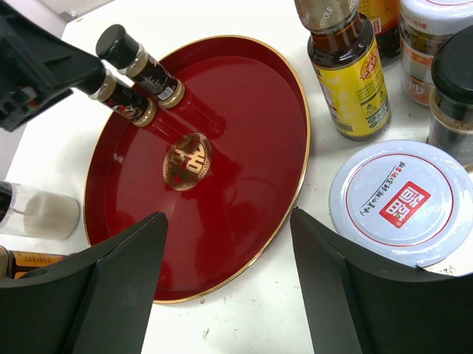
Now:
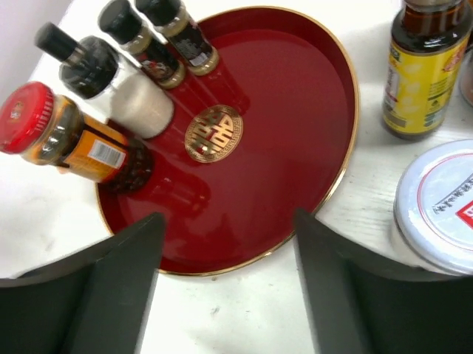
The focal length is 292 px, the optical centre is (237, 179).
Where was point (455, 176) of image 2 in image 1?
[376, 178]
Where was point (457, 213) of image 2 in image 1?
[380, 212]
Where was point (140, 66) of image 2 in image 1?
[111, 110]
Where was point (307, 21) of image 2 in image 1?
[256, 44]
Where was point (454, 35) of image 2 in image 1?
[360, 46]
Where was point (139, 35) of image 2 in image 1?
[105, 84]
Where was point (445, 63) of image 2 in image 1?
[361, 72]
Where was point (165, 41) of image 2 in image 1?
[131, 83]
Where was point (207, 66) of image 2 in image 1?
[174, 98]
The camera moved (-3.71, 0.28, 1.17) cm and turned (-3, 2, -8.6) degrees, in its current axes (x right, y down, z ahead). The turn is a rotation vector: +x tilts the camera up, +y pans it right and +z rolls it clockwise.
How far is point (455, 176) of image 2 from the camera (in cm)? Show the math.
Same point in image 1: (376, 178)
Lens distortion: small
Without the rotation = (376, 178) rotated by (3, -2, 8.6) degrees = (363, 183)
Parallax in x = 363 - 455 = -92 px
Pixels from centre = 363 - 237 = 126 px
Depth = (focal length · move right - pixels from centre · move ahead) / parallax = (292 · (-3.71) - 126 · 1.17) / (-92) = (-1083.32 - 147.42) / (-92) = -1230.74 / (-92) = 13.4 cm
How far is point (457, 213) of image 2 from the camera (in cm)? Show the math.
Same point in image 1: (380, 212)
Lens distortion: small
Without the rotation = (380, 212) rotated by (3, -2, 8.6) degrees = (362, 216)
Parallax in x = 362 - 457 = -95 px
Pixels from centre = 362 - 237 = 125 px
Depth = (focal length · move right - pixels from centre · move ahead) / parallax = (292 · (-3.71) - 125 · 1.17) / (-95) = (-1083.32 - 146.25) / (-95) = -1229.57 / (-95) = 12.9 cm
